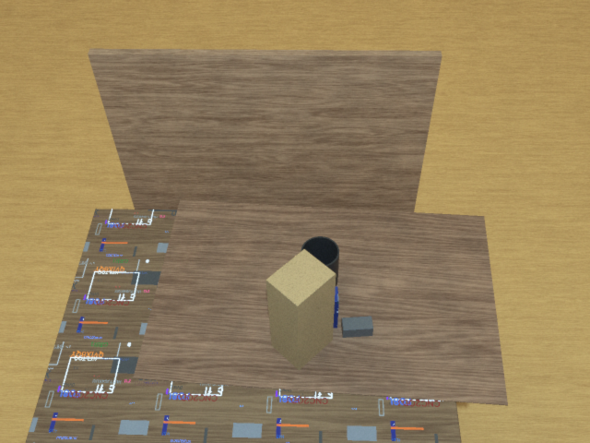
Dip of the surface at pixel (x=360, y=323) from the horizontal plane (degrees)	0 degrees
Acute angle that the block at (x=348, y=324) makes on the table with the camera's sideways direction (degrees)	3 degrees
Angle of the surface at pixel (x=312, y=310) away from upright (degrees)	0 degrees
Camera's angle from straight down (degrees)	40 degrees
